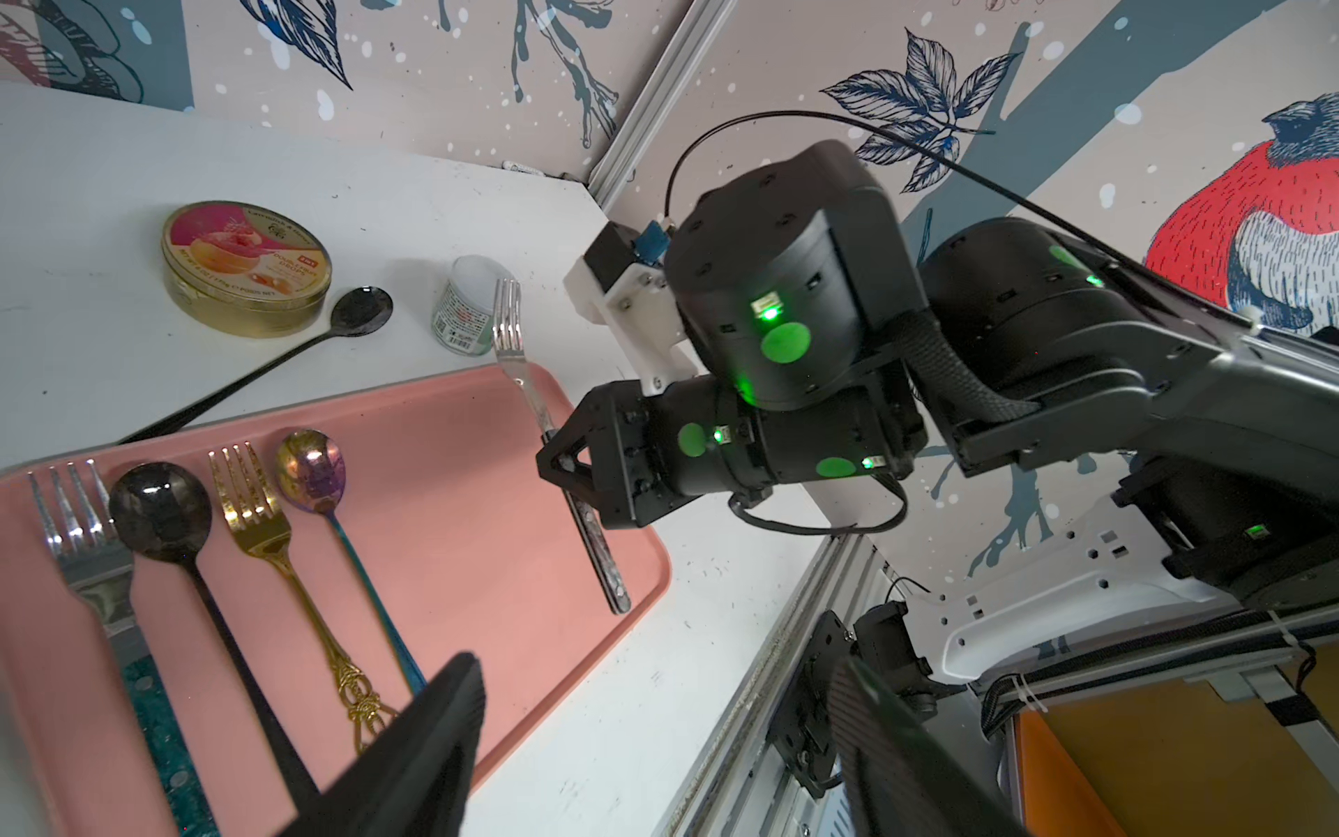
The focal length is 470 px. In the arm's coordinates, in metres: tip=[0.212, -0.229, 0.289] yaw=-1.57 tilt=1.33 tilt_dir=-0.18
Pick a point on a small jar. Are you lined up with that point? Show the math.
Small jar: at (466, 307)
Where the gripper would land if it went straight down: (360, 835)
Error right in the picture ≈ -0.066 m (measured parallel to the ground, though from here the point appears right of the landing spot)
Error up in the picture ≈ 0.339 m
Picture right, in the arm's axes = (cos(yaw), sin(yaw)) = (cos(-1.57), sin(-1.57)) = (0.001, -1.000)
Picture up, in the arm's axes = (-sin(yaw), cos(yaw)) = (1.000, 0.001)
Move = error right × picture right + error up × picture up = -0.066 × (0.001, -1.000) + 0.339 × (1.000, 0.001) = (0.339, 0.066) m
New position = tip + move = (0.212, -0.229) + (0.339, 0.066) = (0.551, -0.163) m
Distance to move = √(0.339² + 0.066²) = 0.345 m
Lined up (within 0.02 m)? 0.345 ≥ 0.02, so no
